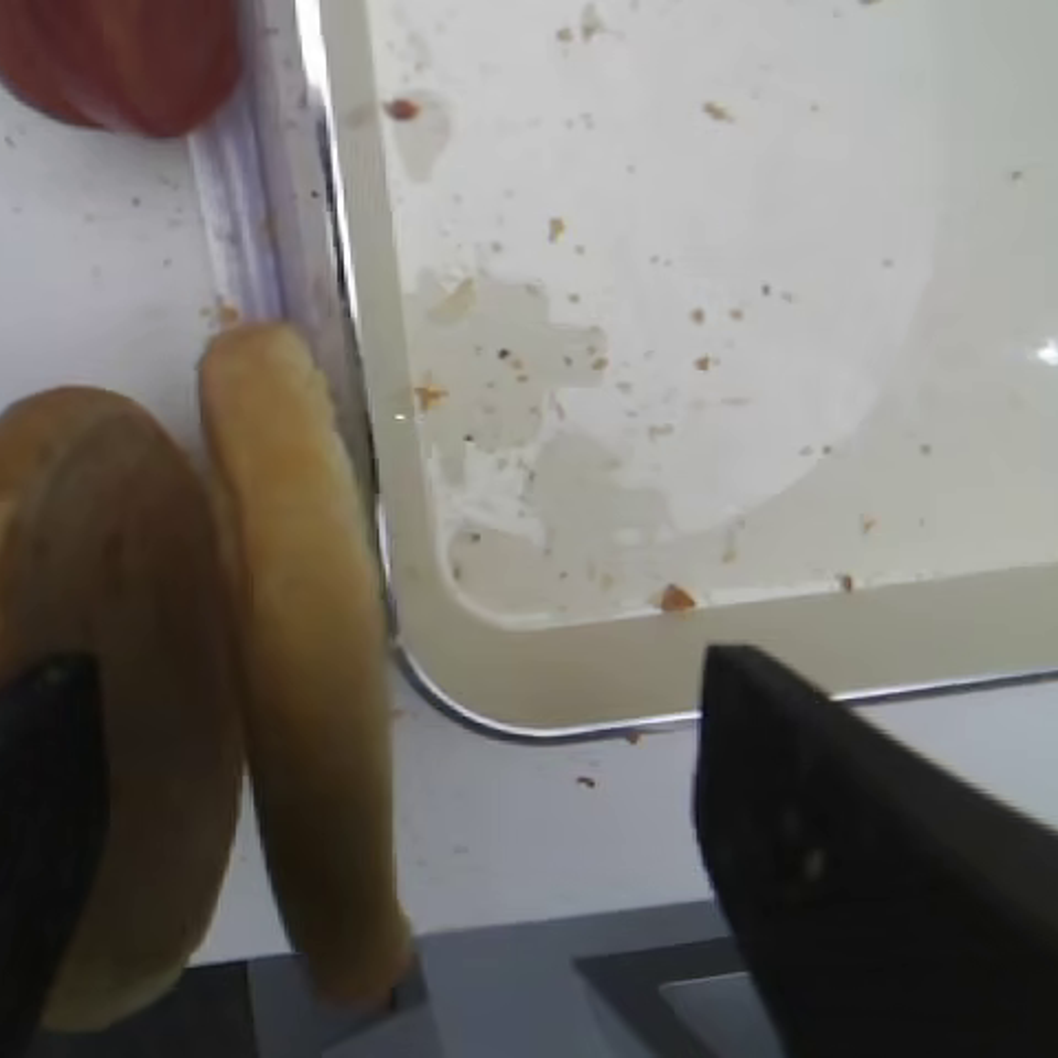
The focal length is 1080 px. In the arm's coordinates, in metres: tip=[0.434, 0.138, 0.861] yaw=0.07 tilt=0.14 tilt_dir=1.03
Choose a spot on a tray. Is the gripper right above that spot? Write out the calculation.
Tray: pixel (724, 309)
Going straight down, the gripper lands at: (403, 726)
Error right in the image ≈ 0.066 m
Error up in the image ≈ 0.036 m
Image right, in the arm's axes = (cos(yaw), sin(yaw)) = (cos(0.07), sin(0.07)) = (0.998, 0.070)
Image up, in the arm's axes = (-sin(yaw), cos(yaw)) = (-0.070, 0.998)
Move = error right × image right + error up × image up = 0.066 × (0.998, 0.070) + 0.036 × (-0.070, 0.998) = (0.063, 0.041) m
Target = tip + move = (0.434, 0.138) + (0.063, 0.041) = (0.497, 0.179) m
Length of the move = √(0.063² + 0.041²) = 0.075 m
Lined up (within 0.02 m)? 0.075 ≥ 0.02, so no
